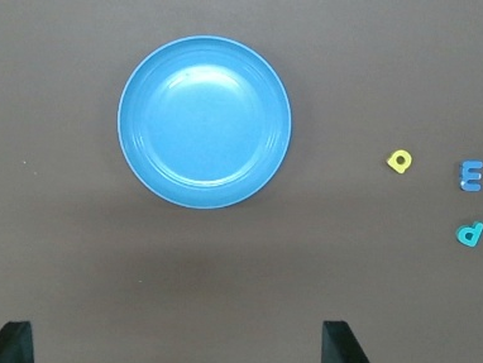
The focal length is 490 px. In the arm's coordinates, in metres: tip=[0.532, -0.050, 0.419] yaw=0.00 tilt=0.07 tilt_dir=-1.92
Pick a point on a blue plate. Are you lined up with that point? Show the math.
Blue plate: pixel (204, 123)
Spot straight below the gripper: (209, 145)
Error right in the picture ~ -0.006 m
Error up in the picture ~ 0.026 m
Picture right, in the arm's axes = (cos(yaw), sin(yaw)) = (cos(0.00), sin(0.00)) = (1.000, 0.000)
Picture up, in the arm's axes = (-sin(yaw), cos(yaw)) = (0.000, 1.000)
Move = error right * picture right + error up * picture up = -0.006 * (1.000, 0.000) + 0.026 * (0.000, 1.000) = (-0.006, 0.026) m
Goal = tip + move = (0.532, -0.050) + (-0.006, 0.026) = (0.526, -0.024) m
Length of the move = sqrt((-0.006)**2 + 0.026**2) = 0.027 m
Lined up (within 0.02 m)? 0.027 >= 0.02, so no
